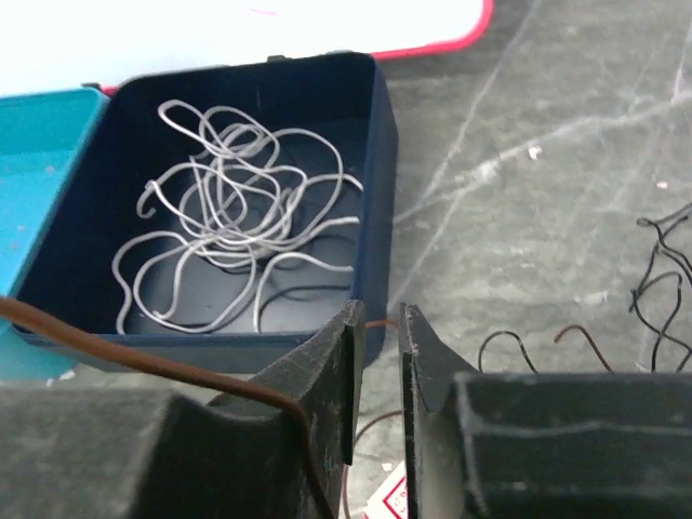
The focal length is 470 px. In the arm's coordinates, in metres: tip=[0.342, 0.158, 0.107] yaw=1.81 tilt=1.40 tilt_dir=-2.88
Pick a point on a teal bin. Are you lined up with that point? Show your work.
Teal bin: pixel (10, 141)
Going straight down, the gripper lands at: (421, 395)
Offset right in the image ≈ -0.321 m
Offset up in the image ≈ 0.206 m
Image right, in the arm's axes = (cos(yaw), sin(yaw)) = (cos(1.81), sin(1.81)) = (-0.237, 0.972)
Image up, in the arm's axes = (-sin(yaw), cos(yaw)) = (-0.972, -0.237)
Move = offset right · image right + offset up · image up = -0.321 · (-0.237, 0.972) + 0.206 · (-0.972, -0.237) = (-0.124, -0.361) m
Target = tip + move = (0.342, 0.158) + (-0.124, -0.361) = (0.218, -0.203) m
Length of the move = √((-0.124)² + (-0.361)²) = 0.382 m
Lined up (within 0.02 m)? 0.382 ≥ 0.02, so no
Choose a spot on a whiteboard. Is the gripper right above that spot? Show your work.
Whiteboard: pixel (51, 43)
Going straight down, the gripper lands at: (421, 395)
Offset right in the image ≈ -0.281 m
Offset up in the image ≈ 0.270 m
Image right, in the arm's axes = (cos(yaw), sin(yaw)) = (cos(1.81), sin(1.81)) = (-0.237, 0.972)
Image up, in the arm's axes = (-sin(yaw), cos(yaw)) = (-0.972, -0.237)
Move = offset right · image right + offset up · image up = -0.281 · (-0.237, 0.972) + 0.270 · (-0.972, -0.237) = (-0.196, -0.337) m
Target = tip + move = (0.342, 0.158) + (-0.196, -0.337) = (0.146, -0.179) m
Length of the move = √((-0.196)² + (-0.337)²) = 0.390 m
Lined up (within 0.02 m)? 0.390 ≥ 0.02, so no
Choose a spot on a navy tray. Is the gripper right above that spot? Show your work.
Navy tray: pixel (318, 94)
Going straight down, the gripper lands at: (421, 395)
Offset right in the image ≈ -0.062 m
Offset up in the image ≈ 0.195 m
Image right, in the arm's axes = (cos(yaw), sin(yaw)) = (cos(1.81), sin(1.81)) = (-0.237, 0.972)
Image up, in the arm's axes = (-sin(yaw), cos(yaw)) = (-0.972, -0.237)
Move = offset right · image right + offset up · image up = -0.062 · (-0.237, 0.972) + 0.195 · (-0.972, -0.237) = (-0.175, -0.106) m
Target = tip + move = (0.342, 0.158) + (-0.175, -0.106) = (0.167, 0.052) m
Length of the move = √((-0.175)² + (-0.106)²) = 0.205 m
Lined up (within 0.02 m)? 0.205 ≥ 0.02, so no
